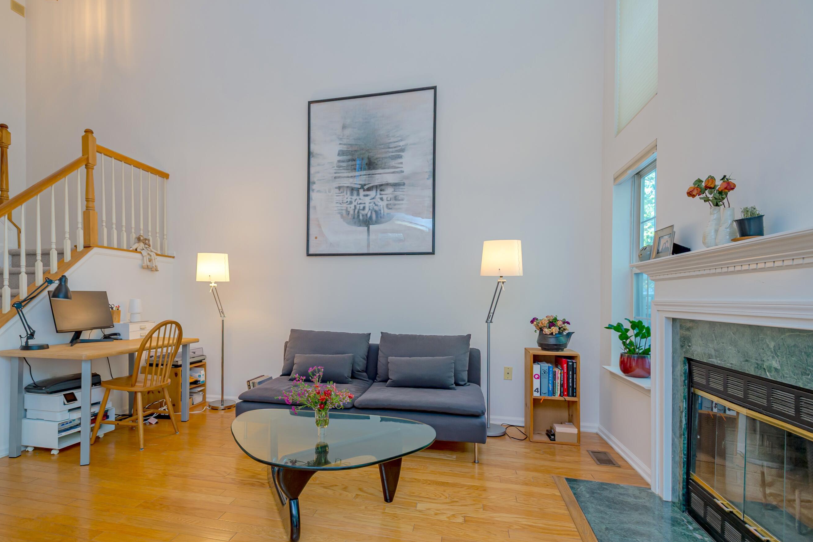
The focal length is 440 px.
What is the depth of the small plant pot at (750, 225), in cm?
165.9
